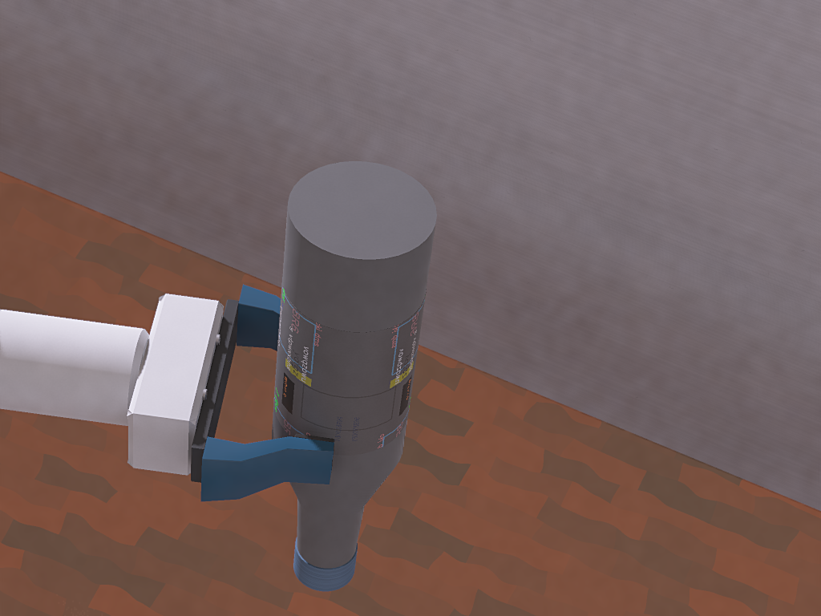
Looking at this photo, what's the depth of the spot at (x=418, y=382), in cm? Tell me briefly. Its depth is about 114.0 centimeters.
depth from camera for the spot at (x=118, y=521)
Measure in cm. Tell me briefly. I'd estimate 108.9 centimeters.
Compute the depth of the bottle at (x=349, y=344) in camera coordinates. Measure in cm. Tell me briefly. Approximately 74.9 centimeters.
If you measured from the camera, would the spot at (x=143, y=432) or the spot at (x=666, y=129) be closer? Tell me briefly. the spot at (x=143, y=432)
